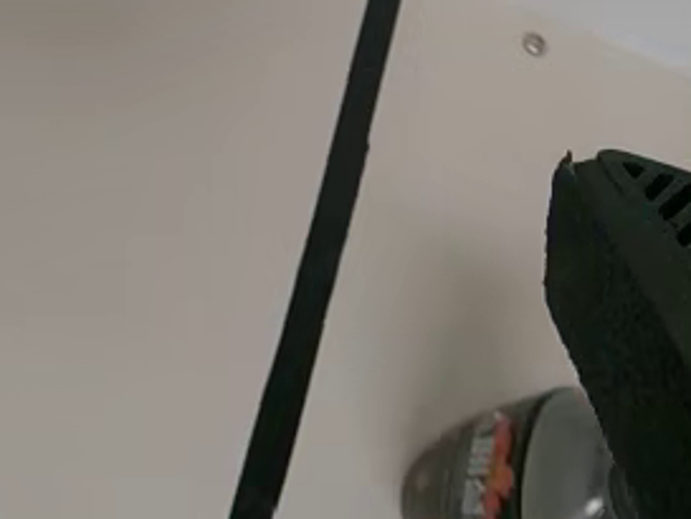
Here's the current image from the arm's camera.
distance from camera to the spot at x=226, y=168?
47.0 cm.
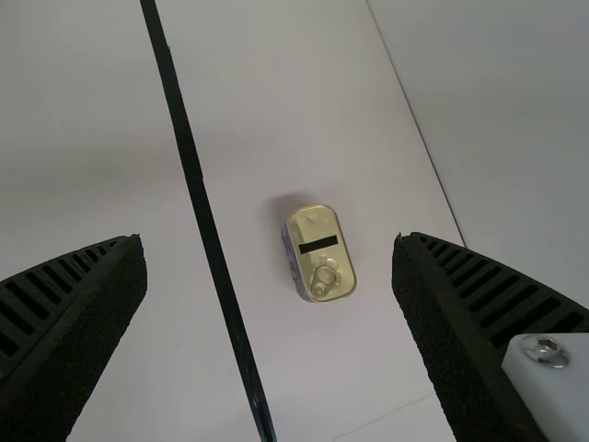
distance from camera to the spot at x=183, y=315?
37.2 cm.
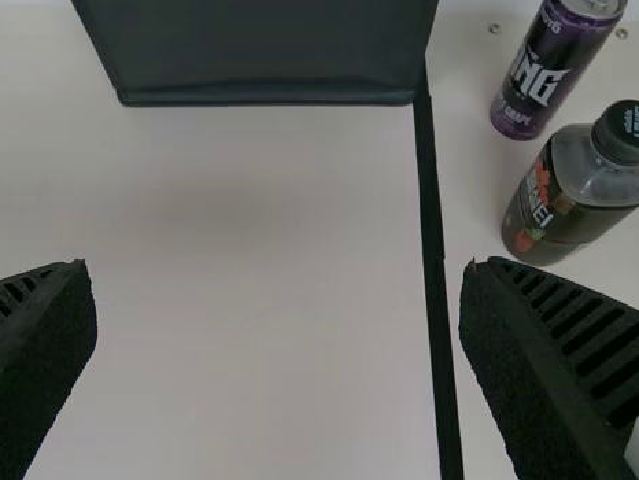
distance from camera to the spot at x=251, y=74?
49.4 cm.
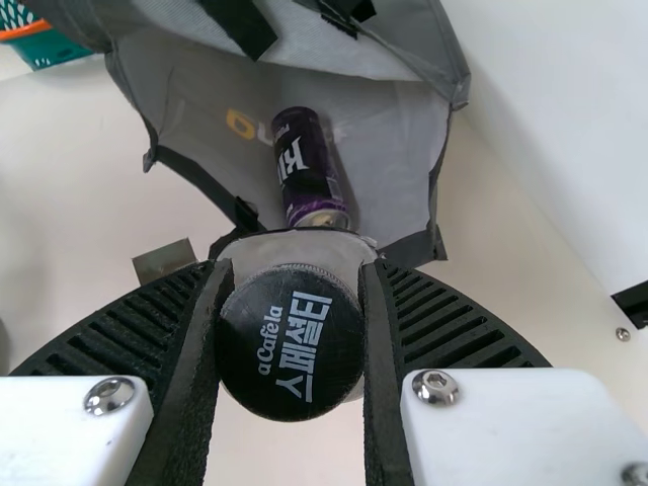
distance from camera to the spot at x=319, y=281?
9.7 cm.
